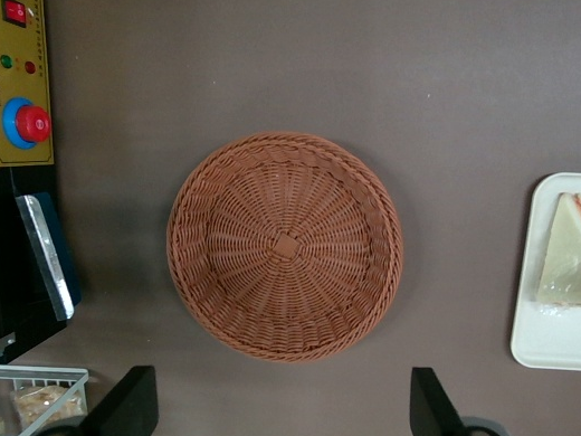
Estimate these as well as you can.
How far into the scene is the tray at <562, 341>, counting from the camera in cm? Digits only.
55.2
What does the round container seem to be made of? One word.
Wicker
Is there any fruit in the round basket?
No, the round basket is empty.
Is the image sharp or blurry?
Mostly sharp
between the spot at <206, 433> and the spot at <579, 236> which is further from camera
spot at <206, 433>
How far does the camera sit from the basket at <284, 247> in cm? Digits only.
57.5
